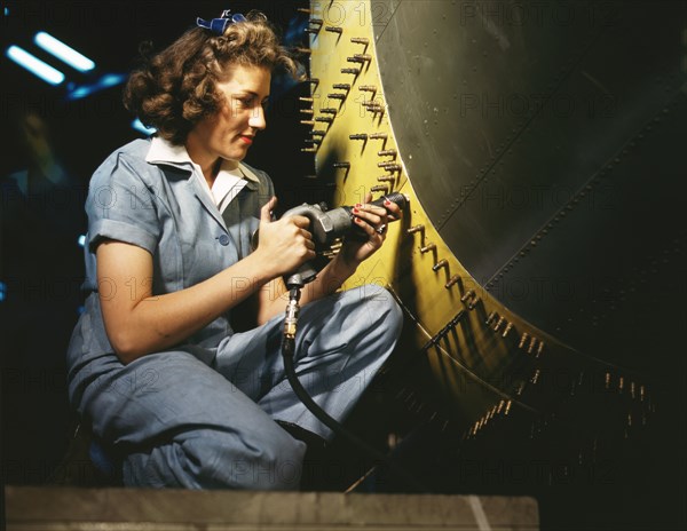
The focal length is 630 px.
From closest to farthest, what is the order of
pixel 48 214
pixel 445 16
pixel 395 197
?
pixel 445 16
pixel 395 197
pixel 48 214

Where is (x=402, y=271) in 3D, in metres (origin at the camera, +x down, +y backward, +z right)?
(0.02, -1.52, 0.14)

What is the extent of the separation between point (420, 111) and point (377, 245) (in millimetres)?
338

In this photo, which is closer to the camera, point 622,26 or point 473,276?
point 622,26

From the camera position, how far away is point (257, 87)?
1.61 meters

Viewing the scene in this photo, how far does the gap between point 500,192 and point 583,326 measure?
29 centimetres

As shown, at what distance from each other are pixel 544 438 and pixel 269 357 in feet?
2.16

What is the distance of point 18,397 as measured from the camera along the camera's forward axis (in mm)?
2160

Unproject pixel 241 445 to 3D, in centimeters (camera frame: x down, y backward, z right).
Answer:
(35, -120, -20)

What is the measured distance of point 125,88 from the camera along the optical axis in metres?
1.77

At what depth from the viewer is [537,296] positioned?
1.19m

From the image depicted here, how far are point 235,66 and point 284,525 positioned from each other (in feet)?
3.95

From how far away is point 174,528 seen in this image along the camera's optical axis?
79 cm

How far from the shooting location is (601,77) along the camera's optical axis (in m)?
1.00

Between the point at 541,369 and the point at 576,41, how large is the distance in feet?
2.03

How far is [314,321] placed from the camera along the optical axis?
1529 mm

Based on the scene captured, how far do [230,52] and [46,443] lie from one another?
57.9 inches

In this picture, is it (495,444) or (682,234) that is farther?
(495,444)

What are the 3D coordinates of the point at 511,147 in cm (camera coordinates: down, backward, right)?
(-21, -113, 30)

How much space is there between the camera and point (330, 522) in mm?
818

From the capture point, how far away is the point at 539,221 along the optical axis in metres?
1.14

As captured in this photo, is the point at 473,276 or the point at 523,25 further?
the point at 473,276

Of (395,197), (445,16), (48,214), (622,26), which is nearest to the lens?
(622,26)
